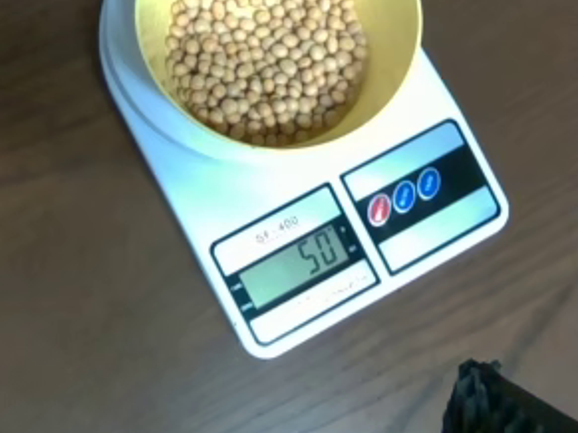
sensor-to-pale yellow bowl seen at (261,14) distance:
301 mm
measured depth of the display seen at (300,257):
317 mm
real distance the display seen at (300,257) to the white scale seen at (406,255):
53 mm
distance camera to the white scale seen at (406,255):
330 mm
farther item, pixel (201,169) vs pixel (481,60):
Pixel (481,60)
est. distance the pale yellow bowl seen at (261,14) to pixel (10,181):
151 mm
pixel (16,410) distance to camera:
299 mm
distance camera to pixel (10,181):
314 mm
